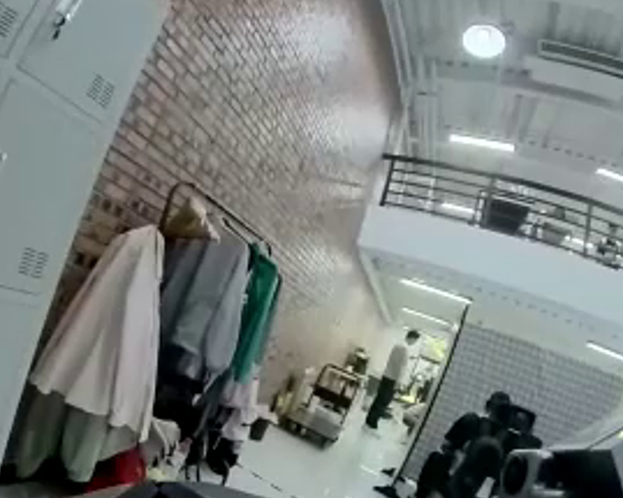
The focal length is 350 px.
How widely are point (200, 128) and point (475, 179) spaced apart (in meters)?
5.20

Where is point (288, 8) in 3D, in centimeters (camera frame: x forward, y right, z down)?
(226.9, -4.1, -163.0)

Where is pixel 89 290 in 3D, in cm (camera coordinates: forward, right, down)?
(99.1, -72.5, 12.6)

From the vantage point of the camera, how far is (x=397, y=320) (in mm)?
6368

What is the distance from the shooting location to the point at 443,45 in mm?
5681

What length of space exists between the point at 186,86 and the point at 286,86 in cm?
105.1

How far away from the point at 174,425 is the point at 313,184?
7.893 feet

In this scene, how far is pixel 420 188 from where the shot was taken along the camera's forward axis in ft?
19.04

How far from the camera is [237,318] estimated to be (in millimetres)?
1360

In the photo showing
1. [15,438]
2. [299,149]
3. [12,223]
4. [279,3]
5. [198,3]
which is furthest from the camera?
[299,149]

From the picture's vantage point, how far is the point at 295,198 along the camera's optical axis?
114.36 inches

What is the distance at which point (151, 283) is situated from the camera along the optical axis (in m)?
1.11

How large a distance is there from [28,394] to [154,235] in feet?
2.62

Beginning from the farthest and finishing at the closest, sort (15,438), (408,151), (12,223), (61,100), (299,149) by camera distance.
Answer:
1. (408,151)
2. (299,149)
3. (15,438)
4. (61,100)
5. (12,223)

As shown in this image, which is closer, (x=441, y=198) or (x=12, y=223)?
(x=12, y=223)

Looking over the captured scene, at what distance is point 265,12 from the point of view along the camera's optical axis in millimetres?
2012

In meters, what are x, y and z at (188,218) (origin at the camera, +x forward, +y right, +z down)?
(1.308, -0.462, -0.127)

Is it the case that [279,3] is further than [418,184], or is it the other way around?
[418,184]

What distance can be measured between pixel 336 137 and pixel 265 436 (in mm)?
2972

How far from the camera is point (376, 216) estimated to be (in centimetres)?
536.6

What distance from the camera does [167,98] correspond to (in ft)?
4.61

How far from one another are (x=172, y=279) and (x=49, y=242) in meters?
0.81

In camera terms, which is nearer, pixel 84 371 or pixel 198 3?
pixel 84 371
